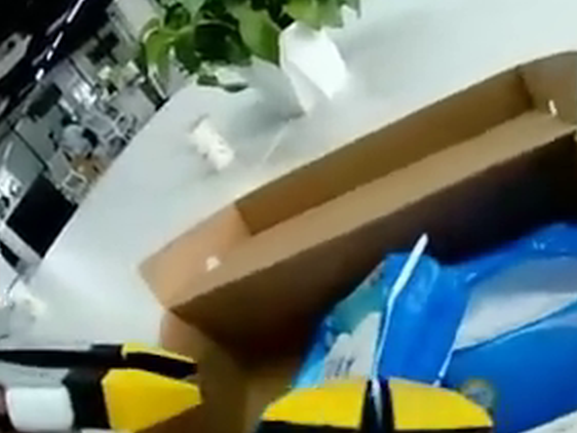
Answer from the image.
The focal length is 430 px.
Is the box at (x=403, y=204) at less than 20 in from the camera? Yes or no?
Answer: yes
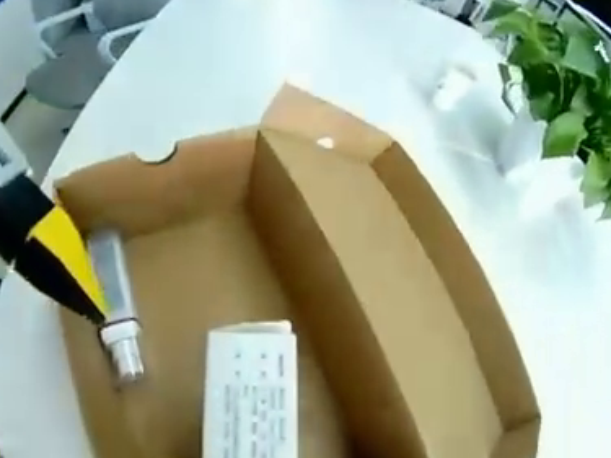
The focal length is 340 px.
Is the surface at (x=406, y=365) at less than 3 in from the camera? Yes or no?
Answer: no
